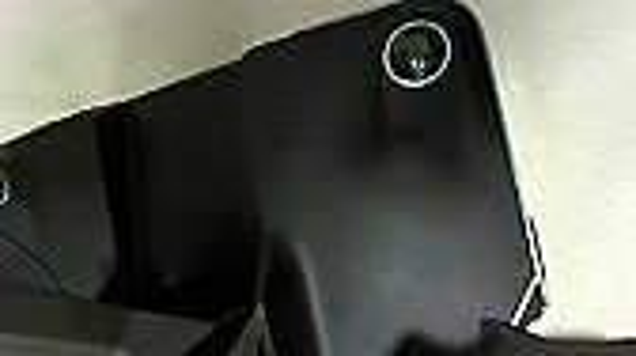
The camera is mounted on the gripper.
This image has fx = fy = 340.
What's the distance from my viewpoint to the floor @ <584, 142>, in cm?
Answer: 49.6cm
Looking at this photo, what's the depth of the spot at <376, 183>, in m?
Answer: 0.305m
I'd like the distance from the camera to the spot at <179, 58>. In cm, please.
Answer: 67.3cm
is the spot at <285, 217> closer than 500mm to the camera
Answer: yes
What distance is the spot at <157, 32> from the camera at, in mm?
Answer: 677mm
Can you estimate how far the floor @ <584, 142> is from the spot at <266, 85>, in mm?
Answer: 468mm
